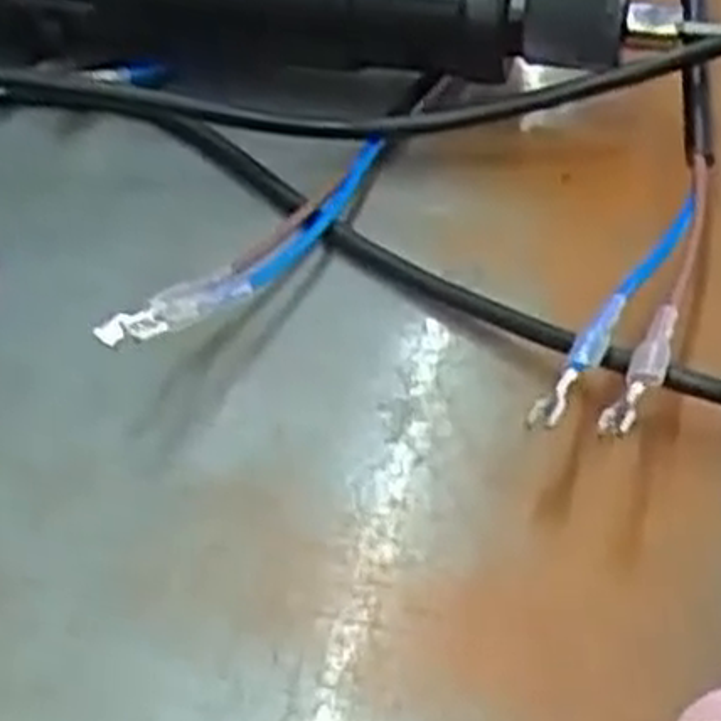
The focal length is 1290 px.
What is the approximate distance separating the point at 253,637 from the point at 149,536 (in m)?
0.037

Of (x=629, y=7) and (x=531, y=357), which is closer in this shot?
(x=531, y=357)

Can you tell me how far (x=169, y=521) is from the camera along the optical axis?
302 mm

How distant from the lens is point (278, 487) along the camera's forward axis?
309 millimetres

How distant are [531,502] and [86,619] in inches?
4.13

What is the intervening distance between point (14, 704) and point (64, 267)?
0.134 meters

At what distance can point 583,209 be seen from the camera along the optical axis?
38.7 centimetres

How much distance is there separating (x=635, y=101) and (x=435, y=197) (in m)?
0.066

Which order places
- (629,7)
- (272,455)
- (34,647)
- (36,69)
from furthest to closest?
(36,69) → (629,7) → (272,455) → (34,647)

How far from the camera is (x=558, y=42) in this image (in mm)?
378

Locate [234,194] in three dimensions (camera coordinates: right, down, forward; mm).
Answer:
(-36, -48, 387)

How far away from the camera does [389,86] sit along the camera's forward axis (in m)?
0.409

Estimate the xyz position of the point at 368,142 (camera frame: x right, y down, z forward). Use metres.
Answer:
(0.002, -0.063, 0.380)

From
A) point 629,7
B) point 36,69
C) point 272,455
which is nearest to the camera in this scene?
point 272,455

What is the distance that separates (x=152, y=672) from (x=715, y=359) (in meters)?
0.243

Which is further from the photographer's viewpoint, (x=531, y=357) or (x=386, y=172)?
(x=386, y=172)

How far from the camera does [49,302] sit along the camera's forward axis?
1.161 ft

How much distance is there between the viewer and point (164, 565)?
294 mm

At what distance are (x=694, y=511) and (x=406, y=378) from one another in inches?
3.15

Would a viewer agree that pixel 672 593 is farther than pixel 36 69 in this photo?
No

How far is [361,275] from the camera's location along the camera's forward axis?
0.357m

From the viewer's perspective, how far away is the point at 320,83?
41.6 cm

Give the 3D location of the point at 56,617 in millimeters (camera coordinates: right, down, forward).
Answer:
(-67, 57, 287)
